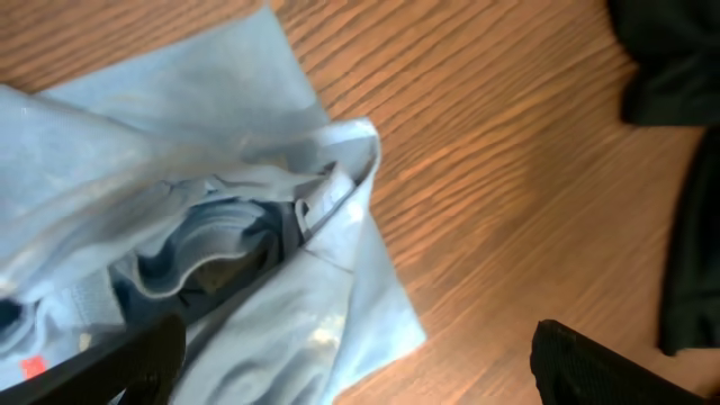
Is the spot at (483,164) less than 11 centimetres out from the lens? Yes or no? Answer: no
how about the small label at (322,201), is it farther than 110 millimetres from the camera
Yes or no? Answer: yes
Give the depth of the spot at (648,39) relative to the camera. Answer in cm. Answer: 26.3 centimetres
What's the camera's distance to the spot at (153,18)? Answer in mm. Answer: 179 millimetres
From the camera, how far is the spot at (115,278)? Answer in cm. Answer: 15.9 centimetres
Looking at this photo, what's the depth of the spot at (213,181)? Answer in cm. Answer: 15.6 centimetres
